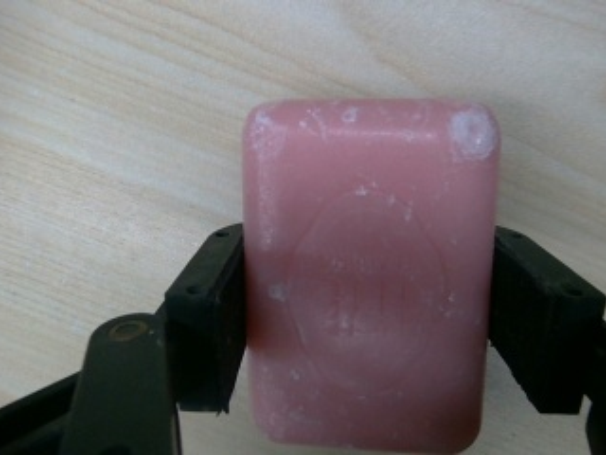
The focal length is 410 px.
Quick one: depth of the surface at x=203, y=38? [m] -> Roughly 0.113 m.
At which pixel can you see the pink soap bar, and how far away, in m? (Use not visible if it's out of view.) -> x=372, y=285, 0.081 m
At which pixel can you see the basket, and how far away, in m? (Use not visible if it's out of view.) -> not visible
